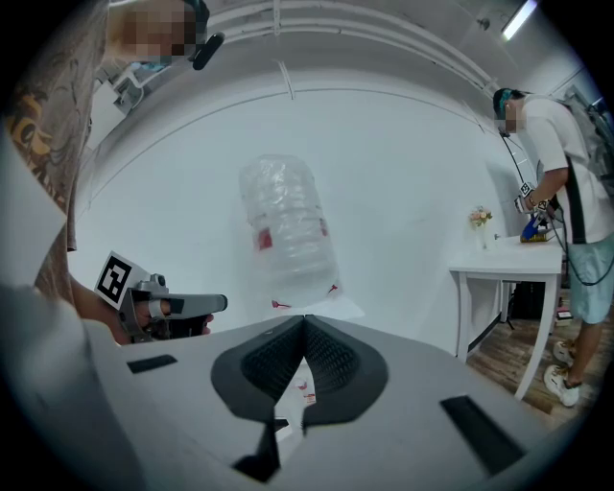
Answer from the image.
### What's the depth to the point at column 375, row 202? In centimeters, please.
About 67.3 cm.

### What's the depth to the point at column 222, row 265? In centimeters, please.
About 63.3 cm.

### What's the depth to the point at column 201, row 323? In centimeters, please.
About 17.9 cm.

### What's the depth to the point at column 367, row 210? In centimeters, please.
About 66.8 cm.

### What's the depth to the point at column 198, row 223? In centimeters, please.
About 65.1 cm.

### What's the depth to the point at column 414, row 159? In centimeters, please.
About 71.3 cm.

